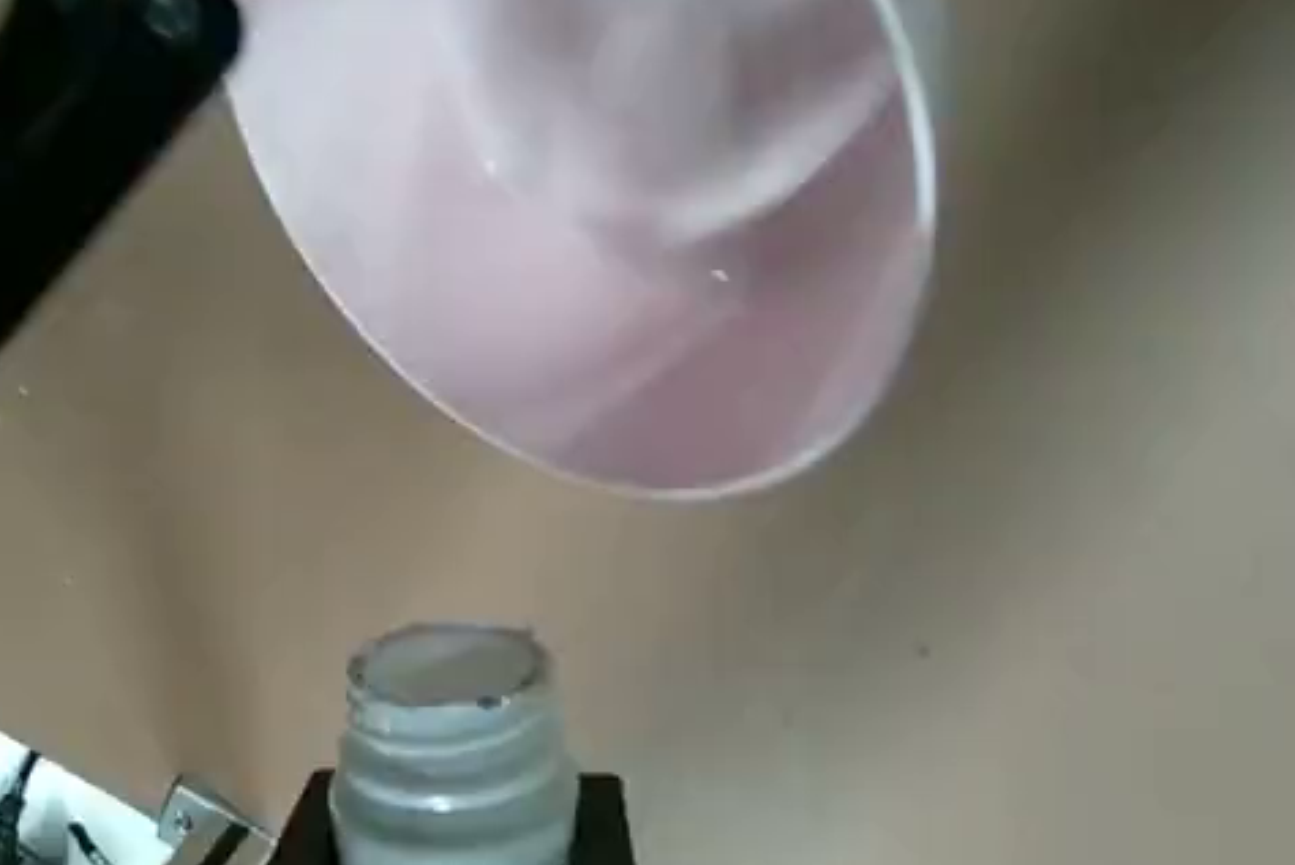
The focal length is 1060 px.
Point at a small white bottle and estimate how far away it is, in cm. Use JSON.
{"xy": [456, 787], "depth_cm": 12.0}
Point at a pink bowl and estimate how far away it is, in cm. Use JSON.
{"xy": [584, 91], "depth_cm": 20.1}
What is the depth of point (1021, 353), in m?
0.394
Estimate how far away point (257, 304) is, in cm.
45.8
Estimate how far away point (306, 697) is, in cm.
52.0
